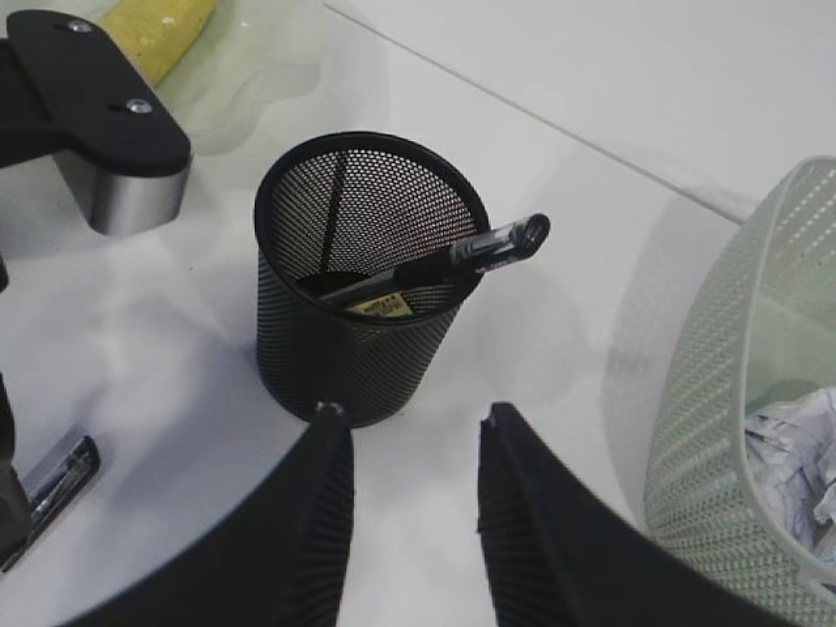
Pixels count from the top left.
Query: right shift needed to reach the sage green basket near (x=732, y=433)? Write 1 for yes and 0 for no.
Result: 1
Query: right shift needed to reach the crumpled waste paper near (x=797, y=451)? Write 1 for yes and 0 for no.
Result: 1
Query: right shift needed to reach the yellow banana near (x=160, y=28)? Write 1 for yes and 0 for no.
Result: 0
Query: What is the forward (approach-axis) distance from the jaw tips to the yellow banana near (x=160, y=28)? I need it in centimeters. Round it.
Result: About 28cm.
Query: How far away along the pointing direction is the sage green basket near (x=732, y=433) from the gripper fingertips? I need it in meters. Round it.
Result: About 0.08m.
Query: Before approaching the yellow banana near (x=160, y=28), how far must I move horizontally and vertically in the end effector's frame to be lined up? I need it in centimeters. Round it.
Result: Left: 13cm, up: 6cm.
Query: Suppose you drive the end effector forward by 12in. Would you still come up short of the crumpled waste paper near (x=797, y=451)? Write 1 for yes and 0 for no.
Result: 0
